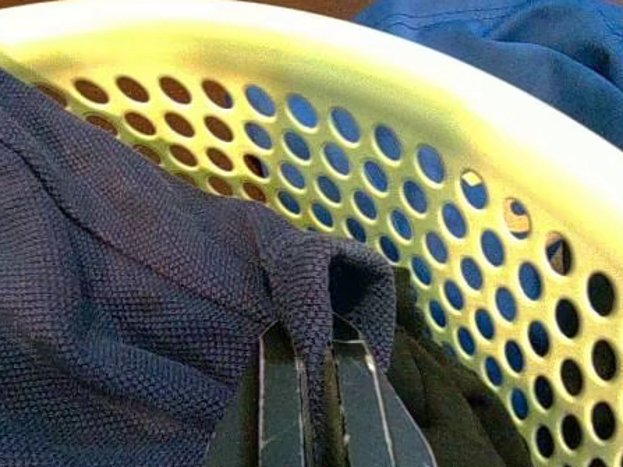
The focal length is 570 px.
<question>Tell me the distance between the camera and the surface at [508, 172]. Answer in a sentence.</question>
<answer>Relative to the camera, the surface at [508, 172] sits at a depth of 4.6 inches.</answer>
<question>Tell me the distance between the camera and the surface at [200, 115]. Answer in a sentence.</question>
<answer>Relative to the camera, the surface at [200, 115] sits at a depth of 5.6 inches.</answer>
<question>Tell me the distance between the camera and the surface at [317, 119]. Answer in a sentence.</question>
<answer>Relative to the camera, the surface at [317, 119] sits at a depth of 5.5 inches.</answer>
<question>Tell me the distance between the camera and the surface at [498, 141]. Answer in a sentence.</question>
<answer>Relative to the camera, the surface at [498, 141] sits at a depth of 4.5 inches.</answer>
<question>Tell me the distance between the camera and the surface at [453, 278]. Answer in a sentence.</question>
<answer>Relative to the camera, the surface at [453, 278] sits at a depth of 5.9 inches.</answer>
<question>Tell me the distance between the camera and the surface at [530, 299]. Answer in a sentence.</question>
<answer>Relative to the camera, the surface at [530, 299] sits at a depth of 5.8 inches.</answer>
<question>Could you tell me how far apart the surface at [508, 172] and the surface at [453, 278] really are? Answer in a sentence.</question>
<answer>A string stretched from the surface at [508, 172] to the surface at [453, 278] would measure 1.6 inches.</answer>
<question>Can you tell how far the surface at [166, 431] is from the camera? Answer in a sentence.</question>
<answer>The distance from the camera to the surface at [166, 431] is 3.8 inches.</answer>
